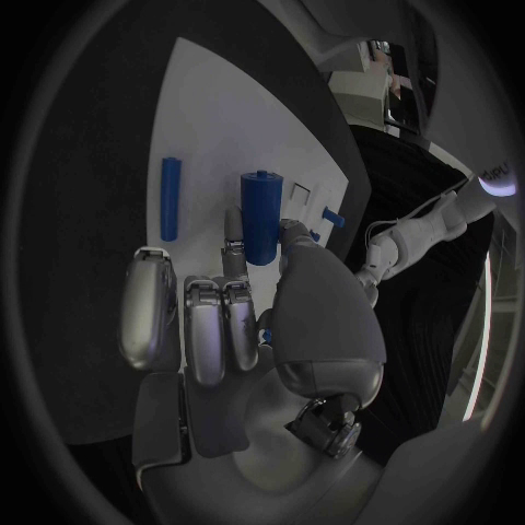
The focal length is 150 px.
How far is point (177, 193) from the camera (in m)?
0.100
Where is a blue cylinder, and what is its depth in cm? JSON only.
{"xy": [170, 185], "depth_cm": 9.2}
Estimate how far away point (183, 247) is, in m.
0.130
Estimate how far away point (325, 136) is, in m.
0.181
